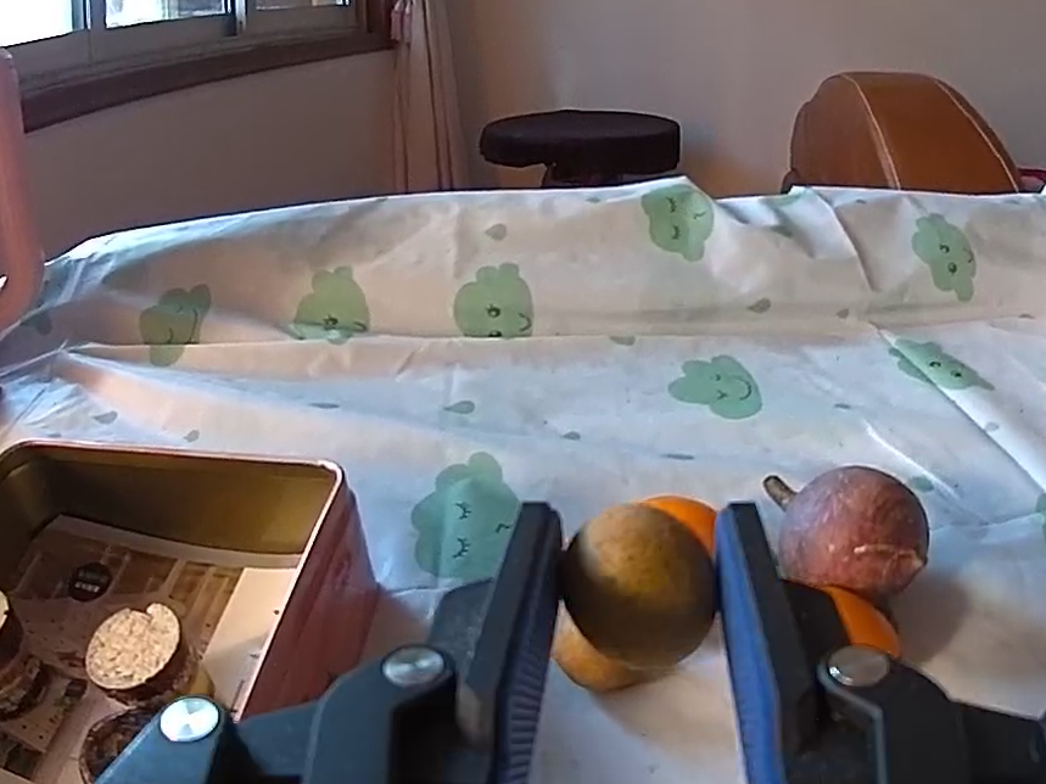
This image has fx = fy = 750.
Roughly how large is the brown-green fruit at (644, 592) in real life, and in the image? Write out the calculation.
Real size ≈ 2.6 cm
Edge pixels: (581, 528), (697, 645)
Size in pixels = √((697 − 581)² + (645 − 528)²) = 165 px
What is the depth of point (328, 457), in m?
0.288
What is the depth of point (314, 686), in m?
0.162
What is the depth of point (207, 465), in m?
0.213
